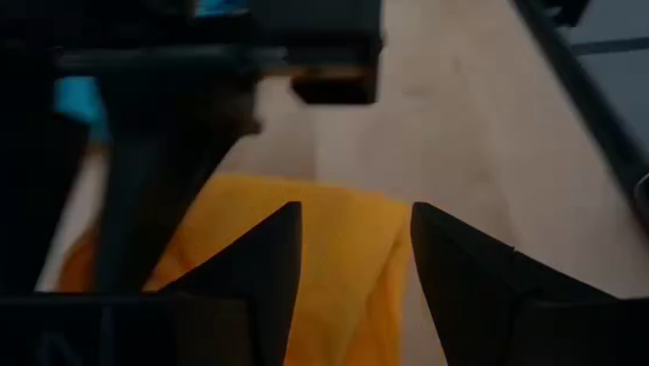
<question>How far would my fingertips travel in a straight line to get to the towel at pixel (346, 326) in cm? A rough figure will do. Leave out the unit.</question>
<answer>6</answer>
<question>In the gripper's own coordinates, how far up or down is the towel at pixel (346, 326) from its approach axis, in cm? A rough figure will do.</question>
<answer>down: 6</answer>
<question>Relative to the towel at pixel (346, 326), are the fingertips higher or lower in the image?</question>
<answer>higher</answer>
